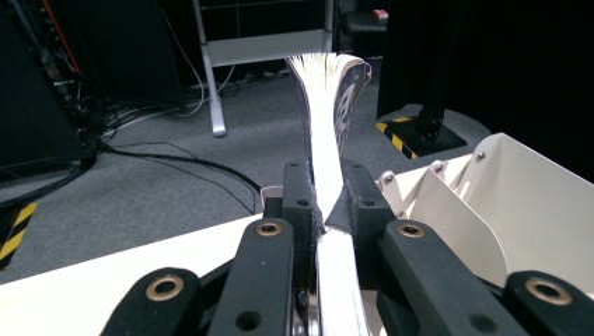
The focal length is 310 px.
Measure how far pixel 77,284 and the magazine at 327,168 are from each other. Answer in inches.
15.0
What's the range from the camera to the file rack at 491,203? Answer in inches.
11.6
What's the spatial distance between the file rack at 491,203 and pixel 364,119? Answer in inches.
60.5
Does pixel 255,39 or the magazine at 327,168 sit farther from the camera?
pixel 255,39
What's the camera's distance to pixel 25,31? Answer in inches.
51.1
